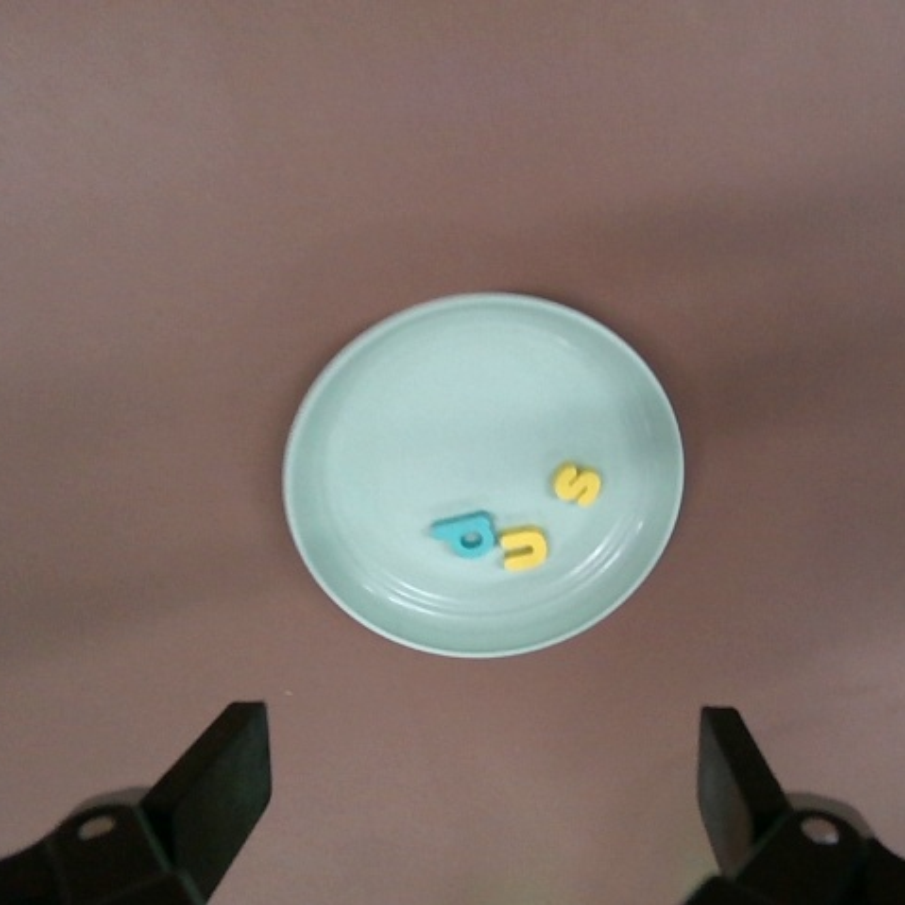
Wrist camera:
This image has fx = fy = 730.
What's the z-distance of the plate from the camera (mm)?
372 millimetres
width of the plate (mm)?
196 millimetres
